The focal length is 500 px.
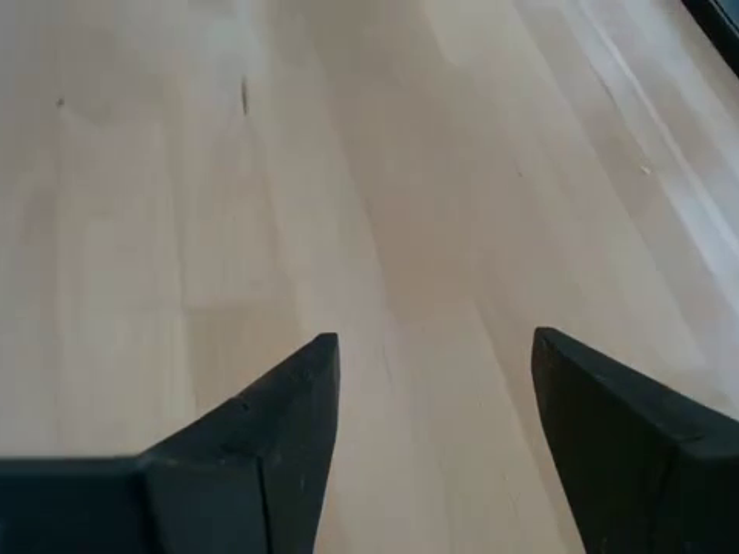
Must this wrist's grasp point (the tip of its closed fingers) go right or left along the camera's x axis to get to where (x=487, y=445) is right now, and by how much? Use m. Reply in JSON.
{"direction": "right", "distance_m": 0.039}

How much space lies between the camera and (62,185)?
22.0 cm

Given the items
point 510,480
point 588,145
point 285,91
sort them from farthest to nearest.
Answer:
point 588,145 > point 285,91 > point 510,480

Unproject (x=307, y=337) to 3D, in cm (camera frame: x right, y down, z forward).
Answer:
(-2.7, 2.7, 22.0)

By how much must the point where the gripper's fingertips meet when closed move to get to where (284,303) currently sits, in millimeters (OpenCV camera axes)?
(-51, -7, 116)

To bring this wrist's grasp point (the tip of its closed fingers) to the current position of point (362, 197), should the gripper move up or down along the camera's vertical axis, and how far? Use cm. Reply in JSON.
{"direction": "up", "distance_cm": 6.1}

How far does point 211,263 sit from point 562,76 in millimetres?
307

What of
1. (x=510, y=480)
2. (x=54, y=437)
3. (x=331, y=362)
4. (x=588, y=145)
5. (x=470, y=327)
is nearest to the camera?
(x=331, y=362)

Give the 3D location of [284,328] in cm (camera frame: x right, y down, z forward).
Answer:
(-3.7, 2.2, 21.9)

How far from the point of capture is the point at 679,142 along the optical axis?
1.264ft

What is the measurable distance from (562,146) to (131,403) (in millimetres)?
300

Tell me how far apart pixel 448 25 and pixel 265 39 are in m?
0.144

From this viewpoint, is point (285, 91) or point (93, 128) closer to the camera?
point (93, 128)

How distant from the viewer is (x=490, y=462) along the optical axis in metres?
0.217

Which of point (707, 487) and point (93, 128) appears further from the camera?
point (93, 128)

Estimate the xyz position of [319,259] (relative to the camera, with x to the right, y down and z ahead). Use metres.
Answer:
(-0.024, -0.008, 0.241)

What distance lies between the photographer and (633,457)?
0.222 feet

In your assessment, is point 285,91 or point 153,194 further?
point 285,91

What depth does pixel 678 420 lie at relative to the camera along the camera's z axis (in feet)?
0.209

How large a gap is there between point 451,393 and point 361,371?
0.044 metres

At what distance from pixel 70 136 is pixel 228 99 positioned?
0.079 meters

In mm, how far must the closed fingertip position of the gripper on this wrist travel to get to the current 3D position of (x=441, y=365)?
127

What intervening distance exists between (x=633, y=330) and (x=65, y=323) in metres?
0.280

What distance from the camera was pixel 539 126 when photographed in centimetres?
34.1

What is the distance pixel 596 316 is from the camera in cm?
27.5

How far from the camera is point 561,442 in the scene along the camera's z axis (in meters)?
0.090

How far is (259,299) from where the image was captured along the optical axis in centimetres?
22.2
